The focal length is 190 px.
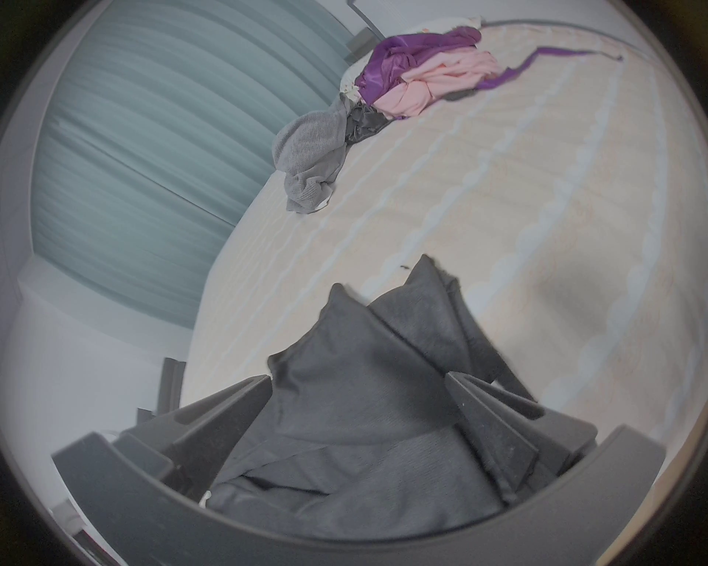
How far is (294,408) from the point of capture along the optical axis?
159 millimetres

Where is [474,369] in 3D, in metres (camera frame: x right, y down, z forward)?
(0.070, 0.050, 0.094)

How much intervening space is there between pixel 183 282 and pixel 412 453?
7.514ft

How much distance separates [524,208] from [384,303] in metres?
0.131

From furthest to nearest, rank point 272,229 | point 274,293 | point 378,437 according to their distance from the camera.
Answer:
point 272,229 > point 274,293 > point 378,437

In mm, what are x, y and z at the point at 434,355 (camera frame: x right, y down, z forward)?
(49, 44, 107)

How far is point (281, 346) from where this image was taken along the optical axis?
234 mm

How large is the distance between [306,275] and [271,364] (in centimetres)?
12.3

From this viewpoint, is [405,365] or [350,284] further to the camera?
[350,284]

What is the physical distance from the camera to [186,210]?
3.809ft

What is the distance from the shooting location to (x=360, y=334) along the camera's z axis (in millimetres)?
147

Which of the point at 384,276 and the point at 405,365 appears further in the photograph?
the point at 384,276

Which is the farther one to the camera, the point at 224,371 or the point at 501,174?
the point at 224,371

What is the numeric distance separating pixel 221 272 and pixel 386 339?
958 millimetres

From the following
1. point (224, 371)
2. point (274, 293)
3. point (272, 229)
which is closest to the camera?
point (274, 293)

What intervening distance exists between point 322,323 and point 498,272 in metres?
0.156

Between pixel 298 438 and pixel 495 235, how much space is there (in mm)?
236

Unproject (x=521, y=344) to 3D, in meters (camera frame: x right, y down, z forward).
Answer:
(0.097, 0.036, 0.086)

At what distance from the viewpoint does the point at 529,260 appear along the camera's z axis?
9.7 cm

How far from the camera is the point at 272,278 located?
335mm

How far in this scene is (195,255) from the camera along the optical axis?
1.434 metres

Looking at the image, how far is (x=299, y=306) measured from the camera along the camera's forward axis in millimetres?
242

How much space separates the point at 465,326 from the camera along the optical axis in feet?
0.358
